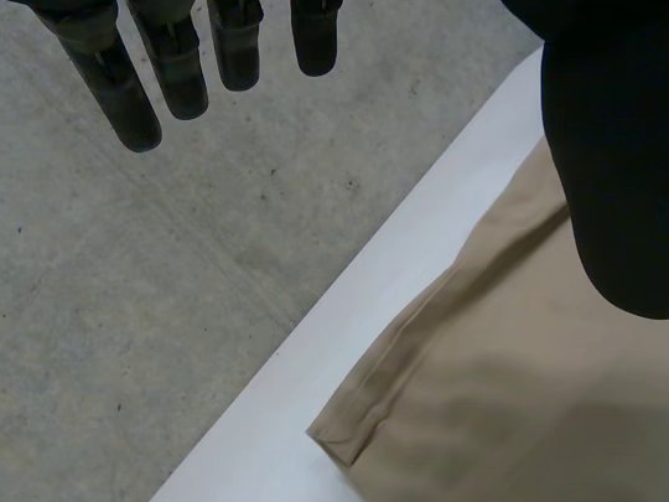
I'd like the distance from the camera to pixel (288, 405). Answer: It's roughly 47.0 cm from the lens.
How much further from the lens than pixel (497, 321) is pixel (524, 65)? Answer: Roughly 53.5 cm.
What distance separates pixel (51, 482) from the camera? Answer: It's 52.0 cm away.
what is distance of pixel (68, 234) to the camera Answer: About 55.5 cm from the camera.
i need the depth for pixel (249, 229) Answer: Depth: 64.6 cm.
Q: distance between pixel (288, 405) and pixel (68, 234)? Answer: Looks like 32.2 cm.
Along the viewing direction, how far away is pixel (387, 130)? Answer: It's about 75.4 cm away.
